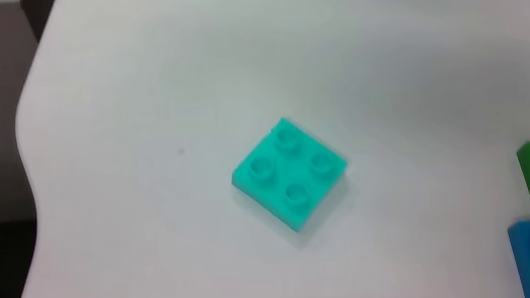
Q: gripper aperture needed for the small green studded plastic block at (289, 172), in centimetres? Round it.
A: 3 cm
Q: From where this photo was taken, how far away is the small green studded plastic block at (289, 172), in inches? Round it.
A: 9 in
